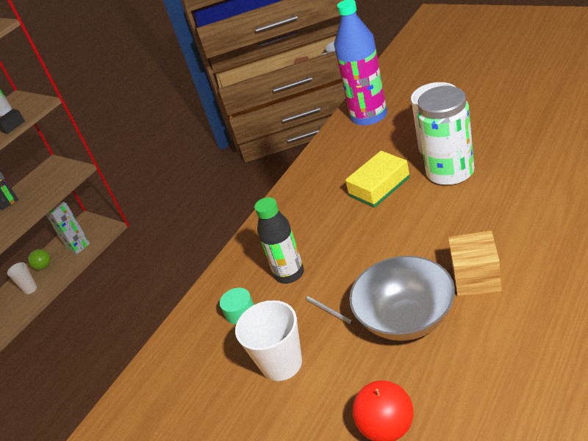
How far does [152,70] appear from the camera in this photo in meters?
3.588

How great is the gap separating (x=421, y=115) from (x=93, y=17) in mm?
3791

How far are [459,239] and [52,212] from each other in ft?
6.032

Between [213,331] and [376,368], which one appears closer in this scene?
[376,368]

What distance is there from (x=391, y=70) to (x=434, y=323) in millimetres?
697

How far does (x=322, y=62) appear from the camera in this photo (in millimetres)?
2488

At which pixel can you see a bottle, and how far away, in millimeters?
(359,67), 1194 millimeters

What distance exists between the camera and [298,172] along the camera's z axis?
121.2 centimetres

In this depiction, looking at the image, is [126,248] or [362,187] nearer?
[362,187]

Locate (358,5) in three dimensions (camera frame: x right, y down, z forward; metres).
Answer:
(0.329, -1.100, 3.578)

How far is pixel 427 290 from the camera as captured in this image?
0.925 m

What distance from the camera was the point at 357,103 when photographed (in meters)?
1.243

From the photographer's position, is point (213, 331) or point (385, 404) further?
point (213, 331)

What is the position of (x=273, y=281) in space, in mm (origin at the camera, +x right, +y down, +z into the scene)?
(-30, 89, 1025)

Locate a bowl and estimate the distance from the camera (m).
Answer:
[402,297], 0.937 m

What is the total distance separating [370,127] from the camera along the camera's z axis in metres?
1.262

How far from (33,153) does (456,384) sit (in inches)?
111.05

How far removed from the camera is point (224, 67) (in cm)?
255.6

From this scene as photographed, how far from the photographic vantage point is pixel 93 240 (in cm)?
258.5
